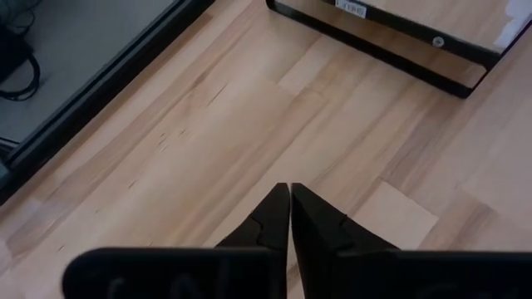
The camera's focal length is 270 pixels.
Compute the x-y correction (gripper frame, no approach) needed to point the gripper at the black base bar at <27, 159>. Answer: left by 23.9 cm, then down by 3.7 cm
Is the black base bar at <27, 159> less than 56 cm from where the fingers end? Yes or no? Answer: yes
